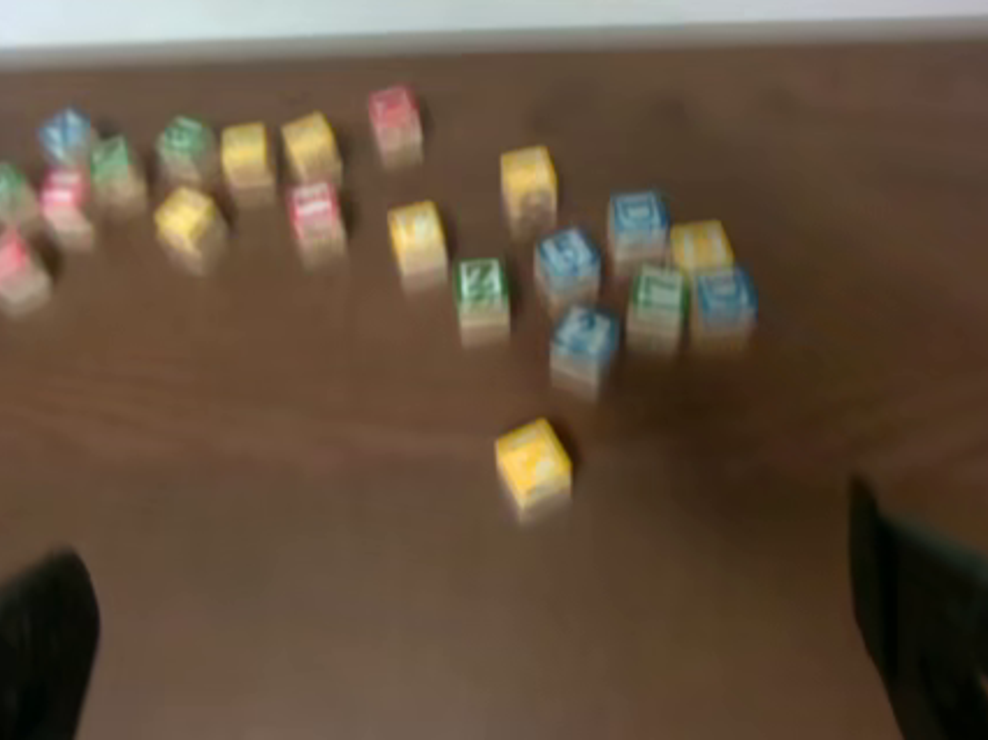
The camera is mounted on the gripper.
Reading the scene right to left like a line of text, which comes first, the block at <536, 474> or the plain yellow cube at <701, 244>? the plain yellow cube
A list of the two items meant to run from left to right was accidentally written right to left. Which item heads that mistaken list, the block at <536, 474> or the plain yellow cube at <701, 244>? the plain yellow cube
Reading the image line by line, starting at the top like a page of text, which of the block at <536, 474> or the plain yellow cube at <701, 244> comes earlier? the plain yellow cube
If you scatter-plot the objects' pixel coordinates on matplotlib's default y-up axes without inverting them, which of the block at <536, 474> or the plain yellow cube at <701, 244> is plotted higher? the block
